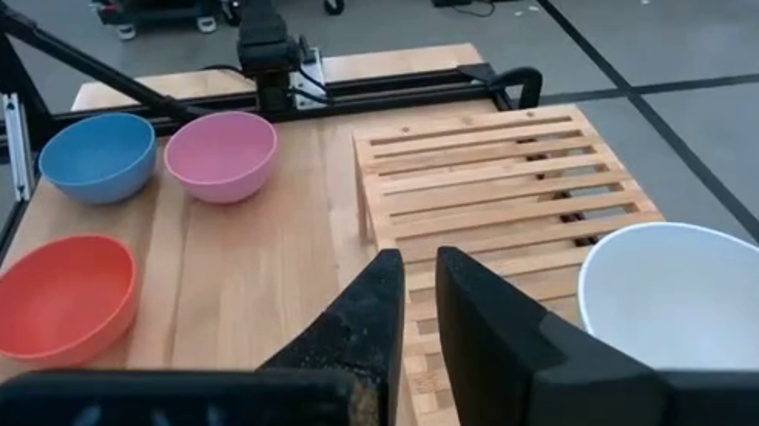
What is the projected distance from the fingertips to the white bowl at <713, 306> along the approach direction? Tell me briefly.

About 7.6 in.

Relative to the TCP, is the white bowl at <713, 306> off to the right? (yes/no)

Yes

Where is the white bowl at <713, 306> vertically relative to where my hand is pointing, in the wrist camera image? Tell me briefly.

About 5.7 in down.

